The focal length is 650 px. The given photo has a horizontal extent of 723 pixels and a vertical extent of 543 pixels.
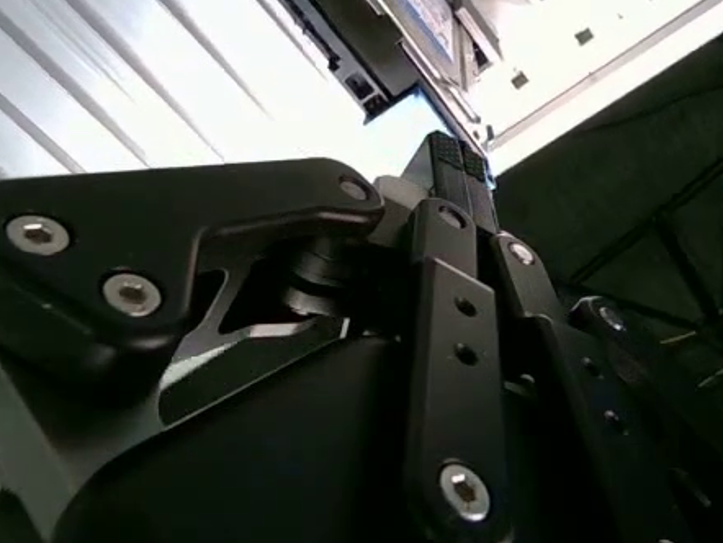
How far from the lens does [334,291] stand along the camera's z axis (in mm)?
112

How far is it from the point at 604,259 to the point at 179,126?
1126mm

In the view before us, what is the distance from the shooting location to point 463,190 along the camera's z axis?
14.3 cm

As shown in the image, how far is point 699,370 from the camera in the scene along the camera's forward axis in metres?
1.490

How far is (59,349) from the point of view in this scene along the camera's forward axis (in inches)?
2.78

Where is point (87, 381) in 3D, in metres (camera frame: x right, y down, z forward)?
(-0.029, 0.012, 0.072)

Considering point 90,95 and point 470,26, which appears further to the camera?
point 90,95

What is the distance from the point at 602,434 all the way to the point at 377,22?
0.440ft

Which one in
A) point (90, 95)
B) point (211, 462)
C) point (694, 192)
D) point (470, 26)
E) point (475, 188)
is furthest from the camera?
point (694, 192)

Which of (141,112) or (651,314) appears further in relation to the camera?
(651,314)

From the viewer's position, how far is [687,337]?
143.5cm

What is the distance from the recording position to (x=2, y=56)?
35.5 centimetres

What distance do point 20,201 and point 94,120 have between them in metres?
0.325

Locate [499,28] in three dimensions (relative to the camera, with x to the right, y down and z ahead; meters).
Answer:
(0.069, -0.122, 0.313)

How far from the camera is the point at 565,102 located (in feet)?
1.113

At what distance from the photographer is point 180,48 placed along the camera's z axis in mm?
343

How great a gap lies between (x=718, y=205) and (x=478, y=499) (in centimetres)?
136.6

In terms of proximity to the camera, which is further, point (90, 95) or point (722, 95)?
point (722, 95)

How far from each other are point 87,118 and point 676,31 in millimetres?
324

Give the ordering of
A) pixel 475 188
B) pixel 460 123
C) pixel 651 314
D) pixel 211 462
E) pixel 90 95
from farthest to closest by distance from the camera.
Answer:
pixel 651 314
pixel 90 95
pixel 460 123
pixel 475 188
pixel 211 462

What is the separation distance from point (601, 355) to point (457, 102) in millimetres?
119

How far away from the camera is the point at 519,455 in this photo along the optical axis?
8.3 centimetres

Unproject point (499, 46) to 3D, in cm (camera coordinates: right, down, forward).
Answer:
(6.8, -11.1, 30.9)
